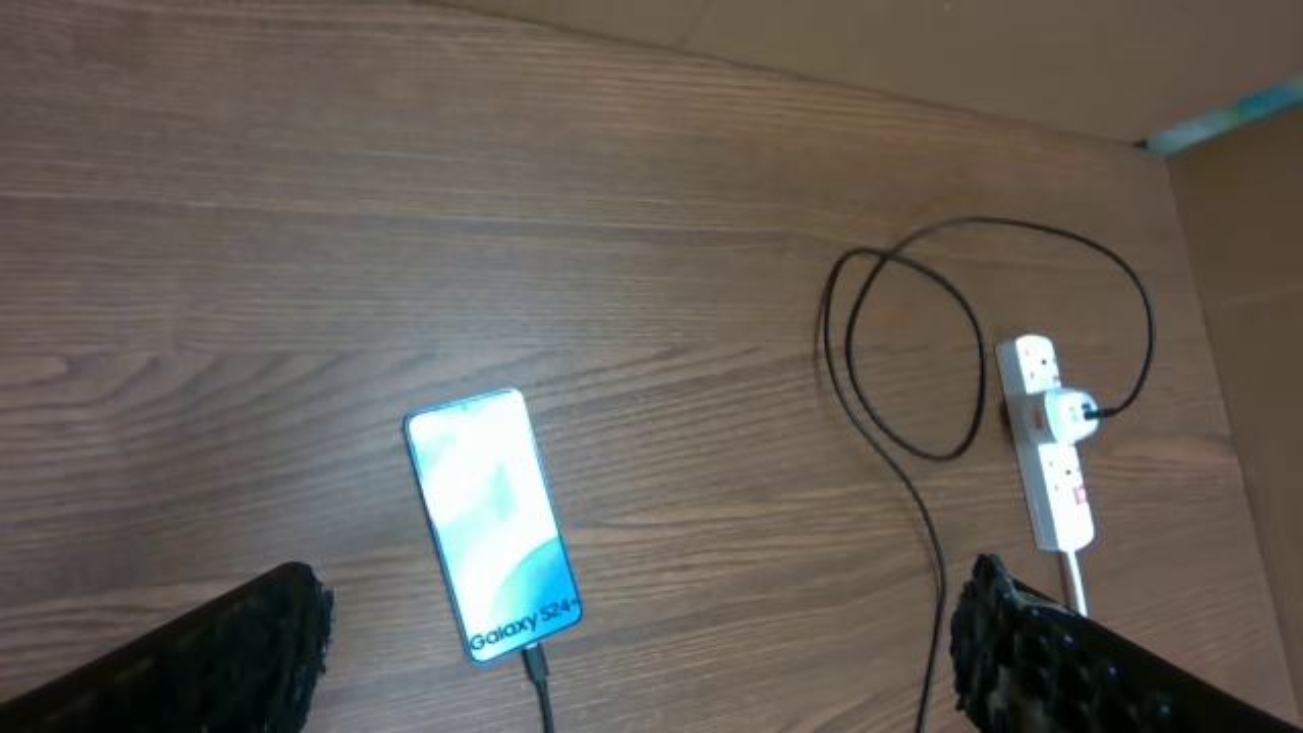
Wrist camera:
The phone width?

7.3 cm.

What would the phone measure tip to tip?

15.6 cm.

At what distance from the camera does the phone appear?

41.8 cm.

